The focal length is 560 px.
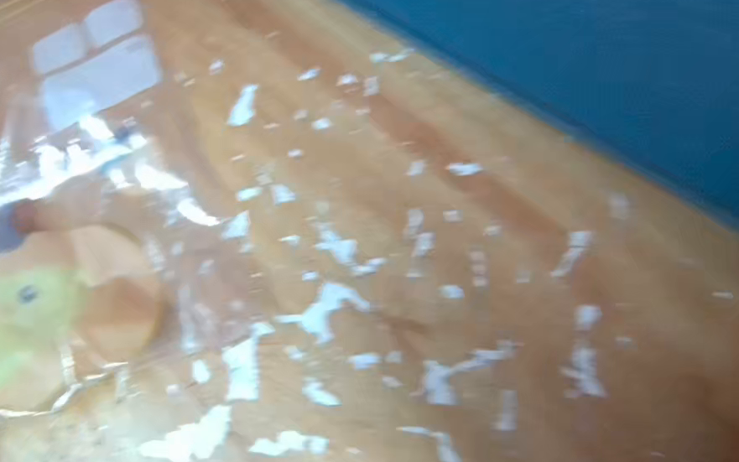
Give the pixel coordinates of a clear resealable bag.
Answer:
(18, 198)

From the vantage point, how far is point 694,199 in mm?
244

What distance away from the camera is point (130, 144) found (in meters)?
0.251

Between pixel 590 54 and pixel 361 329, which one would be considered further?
pixel 590 54

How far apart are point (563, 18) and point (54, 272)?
246mm

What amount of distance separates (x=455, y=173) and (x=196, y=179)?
11.3cm

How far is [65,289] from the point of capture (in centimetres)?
23.3

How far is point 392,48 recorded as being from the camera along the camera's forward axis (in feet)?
0.864

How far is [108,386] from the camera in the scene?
225 mm

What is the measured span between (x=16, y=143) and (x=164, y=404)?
13.9cm

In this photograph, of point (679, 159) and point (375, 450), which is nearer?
point (375, 450)

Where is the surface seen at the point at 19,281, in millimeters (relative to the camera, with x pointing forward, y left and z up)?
(233, 158, -21)

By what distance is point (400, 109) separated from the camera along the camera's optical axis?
256 mm

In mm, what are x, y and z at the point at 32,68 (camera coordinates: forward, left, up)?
(260, 168, 76)

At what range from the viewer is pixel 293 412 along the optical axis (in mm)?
224

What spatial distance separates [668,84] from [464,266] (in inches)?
4.29

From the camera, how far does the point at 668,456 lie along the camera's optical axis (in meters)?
0.224
